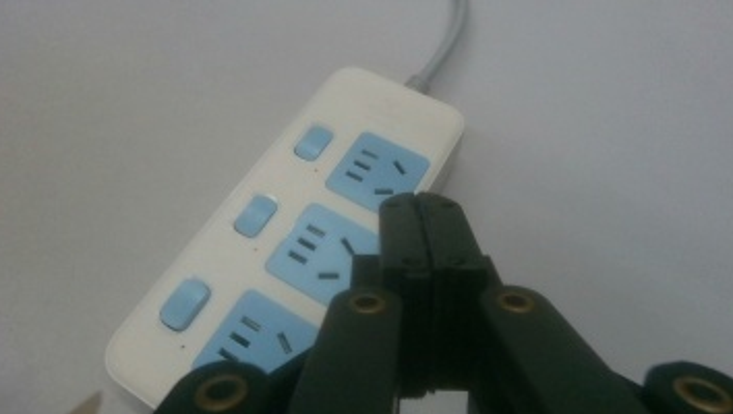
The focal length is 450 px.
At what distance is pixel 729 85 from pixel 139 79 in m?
0.34

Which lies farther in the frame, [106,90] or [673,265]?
[106,90]

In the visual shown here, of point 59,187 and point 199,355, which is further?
point 59,187

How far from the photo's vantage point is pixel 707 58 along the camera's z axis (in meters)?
0.26

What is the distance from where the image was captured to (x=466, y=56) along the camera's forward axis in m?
0.26

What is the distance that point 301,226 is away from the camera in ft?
0.59

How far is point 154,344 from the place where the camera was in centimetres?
15.8

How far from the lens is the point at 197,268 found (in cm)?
17.2

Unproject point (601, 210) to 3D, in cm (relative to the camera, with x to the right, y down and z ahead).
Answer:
(11.4, 0.2, 21.6)

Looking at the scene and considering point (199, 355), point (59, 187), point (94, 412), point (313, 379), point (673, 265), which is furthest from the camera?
point (59, 187)

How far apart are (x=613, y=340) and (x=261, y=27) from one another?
9.92 inches

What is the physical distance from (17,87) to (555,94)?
11.93 inches

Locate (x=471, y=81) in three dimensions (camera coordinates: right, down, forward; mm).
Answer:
(60, -71, 254)

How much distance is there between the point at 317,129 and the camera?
0.665 feet

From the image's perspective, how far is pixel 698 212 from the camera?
0.21 m

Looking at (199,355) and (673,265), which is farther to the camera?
(673,265)

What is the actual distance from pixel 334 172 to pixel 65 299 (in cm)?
12.9

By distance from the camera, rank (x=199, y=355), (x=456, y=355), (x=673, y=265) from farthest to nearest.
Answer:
(x=673, y=265)
(x=199, y=355)
(x=456, y=355)

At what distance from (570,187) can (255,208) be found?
0.15 metres

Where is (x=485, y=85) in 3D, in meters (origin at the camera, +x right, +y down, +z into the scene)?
(0.067, -0.069, 0.252)

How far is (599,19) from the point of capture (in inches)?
10.93

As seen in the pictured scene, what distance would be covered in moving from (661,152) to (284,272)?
20.3 centimetres

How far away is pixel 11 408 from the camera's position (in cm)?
17.7
